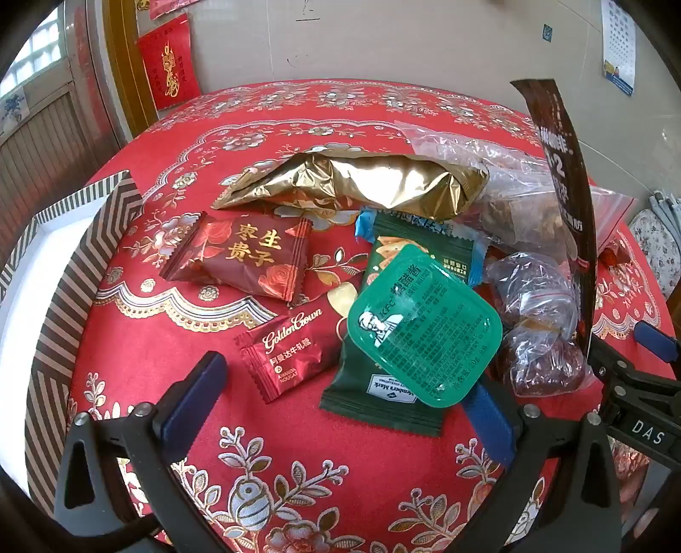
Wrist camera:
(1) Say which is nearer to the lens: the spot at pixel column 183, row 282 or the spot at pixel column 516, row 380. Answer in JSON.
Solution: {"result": "spot at pixel column 516, row 380"}
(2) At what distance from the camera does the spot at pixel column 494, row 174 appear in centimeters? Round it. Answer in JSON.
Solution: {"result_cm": 11}
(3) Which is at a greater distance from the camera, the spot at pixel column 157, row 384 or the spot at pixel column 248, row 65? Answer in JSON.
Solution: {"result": "spot at pixel column 248, row 65"}
